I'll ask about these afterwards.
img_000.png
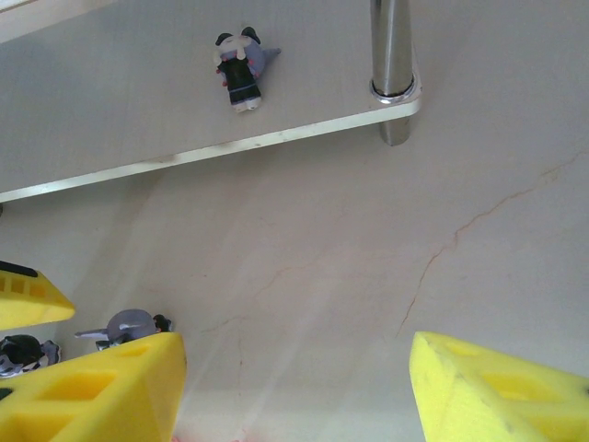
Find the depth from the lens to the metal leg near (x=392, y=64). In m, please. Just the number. 0.220
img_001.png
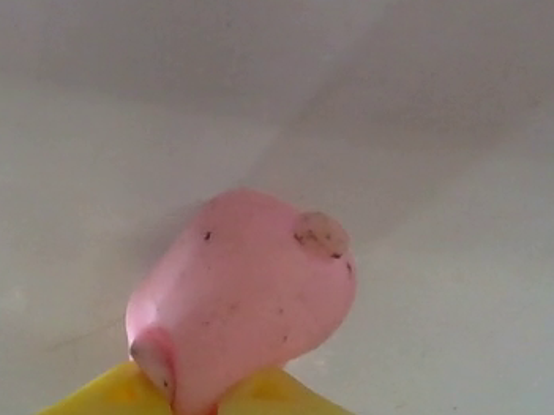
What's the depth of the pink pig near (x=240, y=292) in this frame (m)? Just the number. 0.091
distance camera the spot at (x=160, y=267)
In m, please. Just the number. 0.101
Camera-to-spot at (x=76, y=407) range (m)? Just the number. 0.076
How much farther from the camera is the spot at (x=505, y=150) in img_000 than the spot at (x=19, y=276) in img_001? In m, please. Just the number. 0.173
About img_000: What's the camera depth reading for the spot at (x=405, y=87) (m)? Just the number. 0.237
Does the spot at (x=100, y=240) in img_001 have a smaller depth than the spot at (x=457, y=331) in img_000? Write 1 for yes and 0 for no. 1
